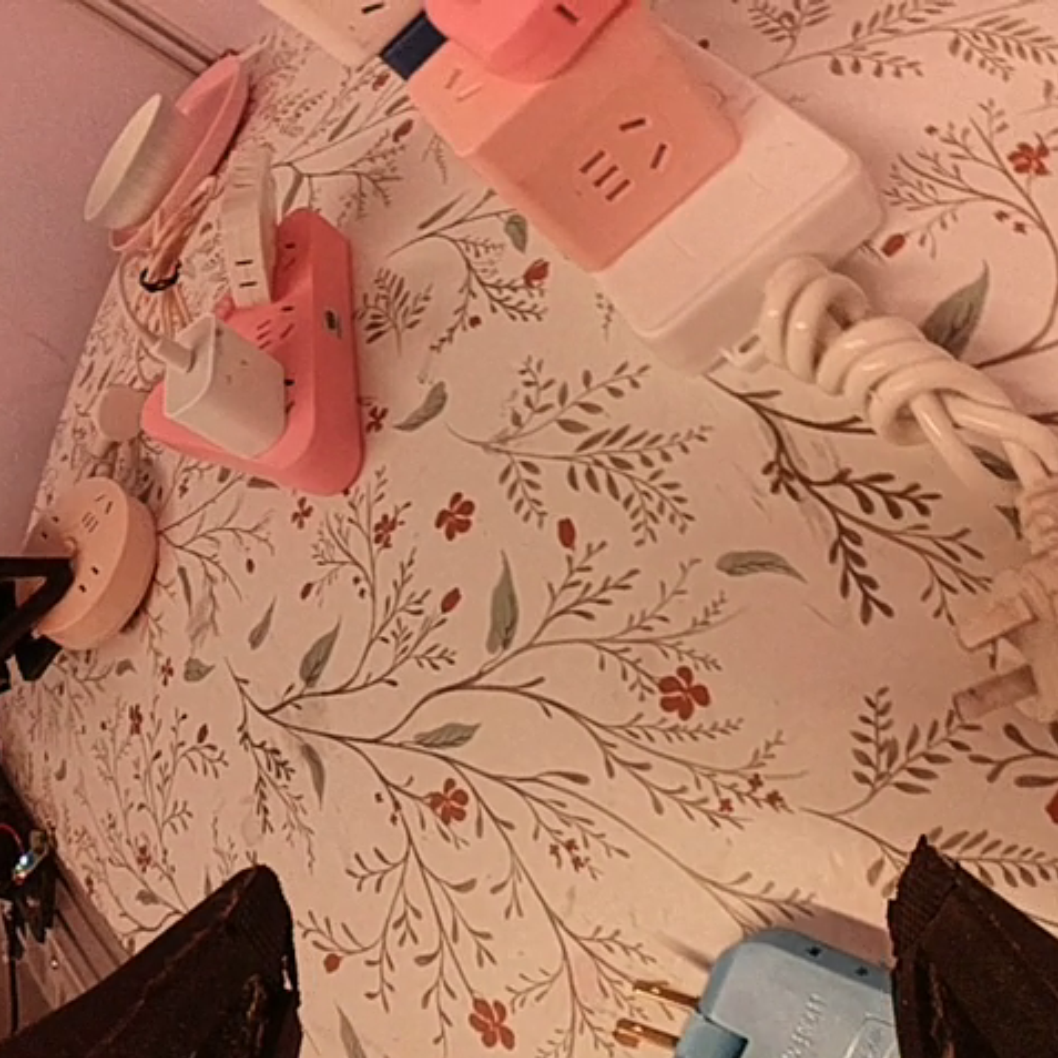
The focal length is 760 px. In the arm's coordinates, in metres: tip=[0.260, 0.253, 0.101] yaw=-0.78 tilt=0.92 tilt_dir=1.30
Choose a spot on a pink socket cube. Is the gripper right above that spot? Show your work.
Pink socket cube: pixel (595, 149)
Spot straight below the gripper: (803, 843)
Gap right in the image ≈ -0.011 m
Gap up in the image ≈ 0.163 m
Image right, in the arm's axes = (cos(yaw), sin(yaw)) = (cos(-0.78), sin(-0.78)) = (0.711, -0.703)
Image up, in the arm's axes = (-sin(yaw), cos(yaw)) = (0.703, 0.711)
Move = gap right * image right + gap up * image up = -0.011 * (0.711, -0.703) + 0.163 * (0.703, 0.711) = (0.107, 0.124) m
Goal = tip + move = (0.260, 0.253) + (0.107, 0.124) = (0.367, 0.377) m
Length of the move = sqrt(0.107^2 + 0.124^2) = 0.164 m
Lined up (within 0.02 m)? 0.164 >= 0.02, so no
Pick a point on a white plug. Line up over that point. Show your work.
White plug: pixel (227, 389)
Spot straight below the gripper: (803, 843)
Gap right in the image ≈ -0.168 m
Gap up in the image ≈ 0.150 m
Image right, in the arm's axes = (cos(yaw), sin(yaw)) = (cos(-0.78), sin(-0.78)) = (0.711, -0.703)
Image up, in the arm's axes = (-sin(yaw), cos(yaw)) = (0.703, 0.711)
Move = gap right * image right + gap up * image up = -0.168 * (0.711, -0.703) + 0.150 * (0.703, 0.711) = (-0.014, 0.225) m
Goal = tip + move = (0.260, 0.253) + (-0.014, 0.225) = (0.246, 0.478) m
Length of the move = sqrt((-0.014)^2 + 0.225^2) = 0.225 m
Lined up to begin with (within 0.02 m)? 0.225 >= 0.02, so no
